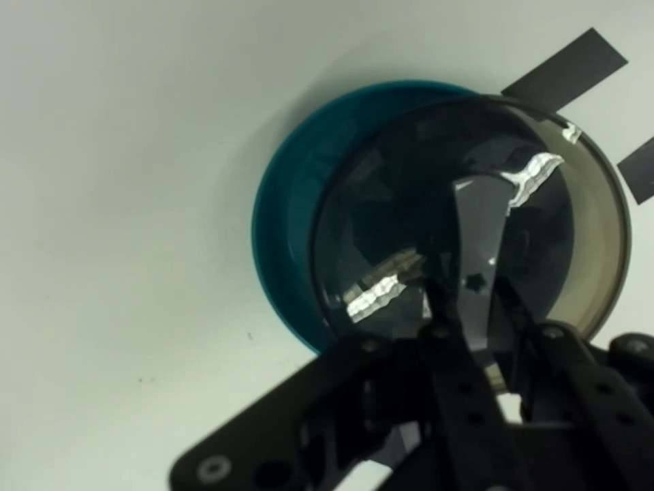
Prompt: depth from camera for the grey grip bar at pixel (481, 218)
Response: 153 mm.

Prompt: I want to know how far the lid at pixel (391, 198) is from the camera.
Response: 164 mm.

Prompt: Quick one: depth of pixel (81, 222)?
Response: 221 mm.

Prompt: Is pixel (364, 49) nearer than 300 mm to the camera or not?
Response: Yes.

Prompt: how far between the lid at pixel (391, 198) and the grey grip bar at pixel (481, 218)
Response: 30 mm.

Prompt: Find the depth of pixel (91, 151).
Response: 209 mm.

